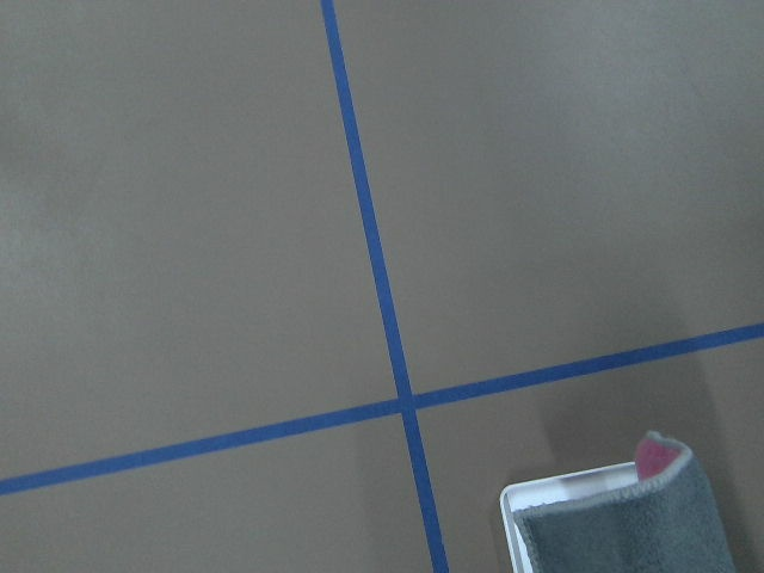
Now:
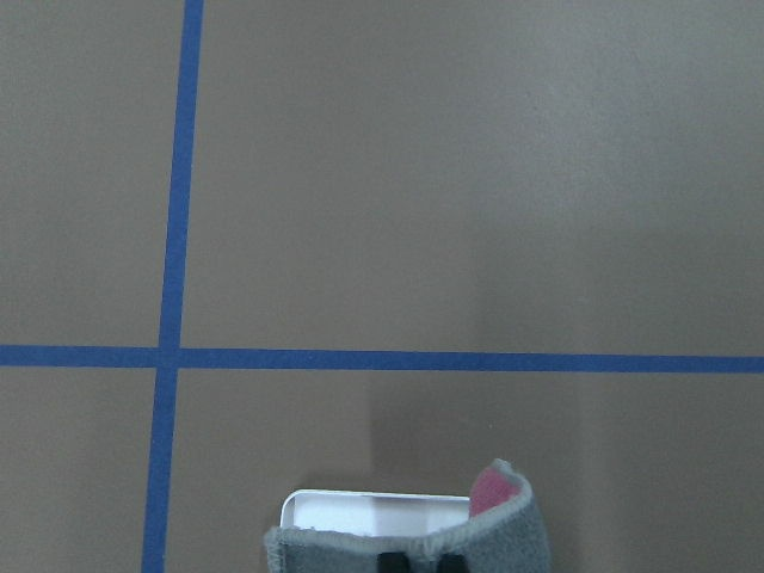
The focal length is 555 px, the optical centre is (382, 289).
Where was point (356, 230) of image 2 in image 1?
[507, 286]
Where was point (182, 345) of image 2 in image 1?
[413, 393]
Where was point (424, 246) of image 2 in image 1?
[558, 285]
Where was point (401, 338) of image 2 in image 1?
[559, 356]
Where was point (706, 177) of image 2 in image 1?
out of view
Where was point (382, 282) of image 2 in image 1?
[535, 319]
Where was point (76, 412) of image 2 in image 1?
[359, 452]
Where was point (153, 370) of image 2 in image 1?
[400, 415]
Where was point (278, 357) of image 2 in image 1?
[477, 388]
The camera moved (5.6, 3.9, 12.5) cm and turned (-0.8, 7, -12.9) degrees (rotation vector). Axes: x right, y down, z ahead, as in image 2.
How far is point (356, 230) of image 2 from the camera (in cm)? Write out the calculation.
Match in image 1: (507, 286)
Lens distortion: small
Without the rotation = (507, 286) rotated by (0.8, -7, 12.9) degrees = (436, 298)
Parallax in x = 436 - 356 = 80 px
Pixels from centre = 436 - 382 = 54 px
Depth = (focal length * move right - pixels from centre * move ahead) / parallax = (555 * 5.6 - 54 * 12.5) / 80 = (3108 - 675) / 80 = 2433 / 80 = 30.4 cm
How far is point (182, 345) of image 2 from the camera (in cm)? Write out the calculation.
Match in image 1: (413, 393)
Lens distortion: small
Without the rotation = (413, 393) rotated by (0.8, -7, 12.9) degrees = (323, 382)
Parallax in x = 323 - 182 = 141 px
Pixels from centre = 323 - 382 = -59 px
Depth = (focal length * move right - pixels from centre * move ahead) / parallax = (555 * 5.6 - (-59) * 12.5) / 141 = (3108 - (-737.5)) / 141 = 3845.5 / 141 = 27.3 cm
